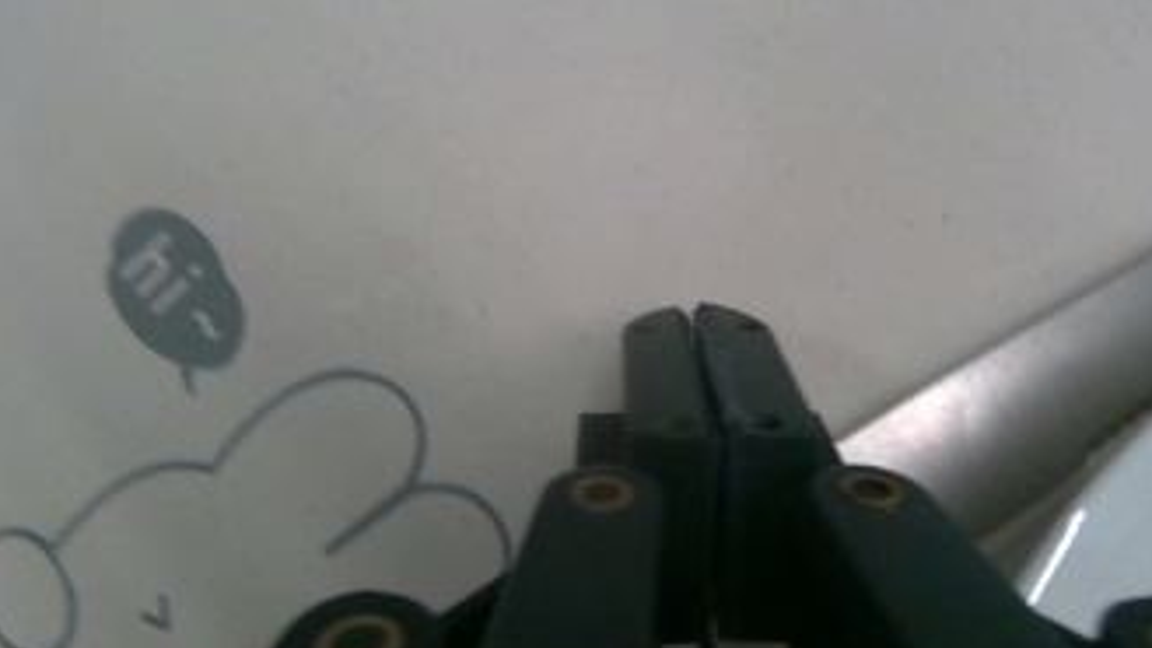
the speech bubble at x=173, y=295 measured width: 0.7 in.
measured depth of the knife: 4.3 in.
